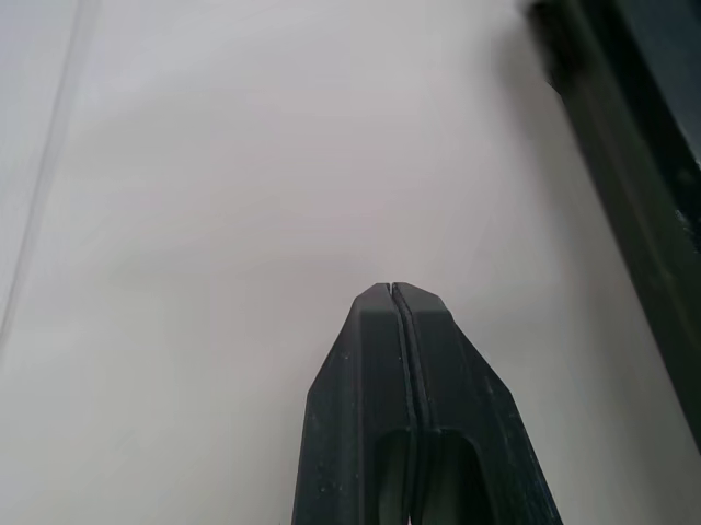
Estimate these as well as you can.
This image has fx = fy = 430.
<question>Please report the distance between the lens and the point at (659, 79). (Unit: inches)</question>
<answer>Approx. 3.4 in</answer>
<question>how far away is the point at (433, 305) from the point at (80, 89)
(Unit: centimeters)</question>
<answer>Approx. 17.1 cm</answer>
